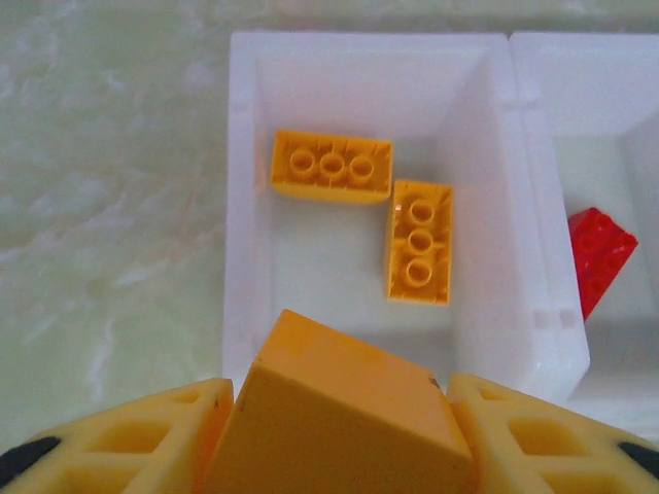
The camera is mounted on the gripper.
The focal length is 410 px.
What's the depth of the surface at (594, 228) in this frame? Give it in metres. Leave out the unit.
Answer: 0.217
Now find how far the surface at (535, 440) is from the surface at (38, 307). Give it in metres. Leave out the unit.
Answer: 0.241
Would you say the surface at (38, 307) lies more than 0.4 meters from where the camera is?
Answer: no
